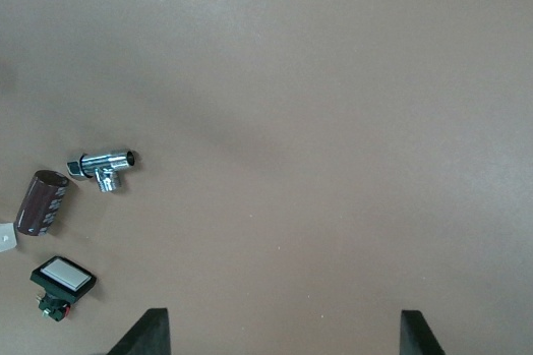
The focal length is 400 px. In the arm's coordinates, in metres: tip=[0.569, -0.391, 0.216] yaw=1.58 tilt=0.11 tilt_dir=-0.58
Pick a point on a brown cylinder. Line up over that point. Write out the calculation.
Brown cylinder: pixel (47, 188)
Where the gripper would land: (312, 207)
Offset right in the image ~ -0.252 m
Offset up in the image ~ 0.023 m
Image right, in the arm's axes = (cos(yaw), sin(yaw)) = (cos(1.58), sin(1.58)) = (-0.009, 1.000)
Image up, in the arm's axes = (-sin(yaw), cos(yaw)) = (-1.000, -0.009)
Move = offset right * image right + offset up * image up = -0.252 * (-0.009, 1.000) + 0.023 * (-1.000, -0.009) = (-0.021, -0.252) m
New position = tip + move = (0.569, -0.391) + (-0.021, -0.252) = (0.548, -0.643) m
Distance to move = sqrt((-0.021)**2 + (-0.252)**2) = 0.253 m
Lined up already (within 0.02 m)? 0.253 >= 0.02, so no
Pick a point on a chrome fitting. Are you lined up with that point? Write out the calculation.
Chrome fitting: pixel (104, 166)
Where the gripper would land: (312, 207)
Offset right in the image ~ -0.196 m
Offset up in the image ~ 0.044 m
Image right, in the arm's axes = (cos(yaw), sin(yaw)) = (cos(1.58), sin(1.58)) = (-0.009, 1.000)
Image up, in the arm's axes = (-sin(yaw), cos(yaw)) = (-1.000, -0.009)
Move = offset right * image right + offset up * image up = -0.196 * (-0.009, 1.000) + 0.044 * (-1.000, -0.009) = (-0.042, -0.196) m
New position = tip + move = (0.569, -0.391) + (-0.042, -0.196) = (0.527, -0.587) m
Distance to move = sqrt((-0.042)**2 + (-0.196)**2) = 0.200 m
Lined up (within 0.02 m)? 0.200 >= 0.02, so no
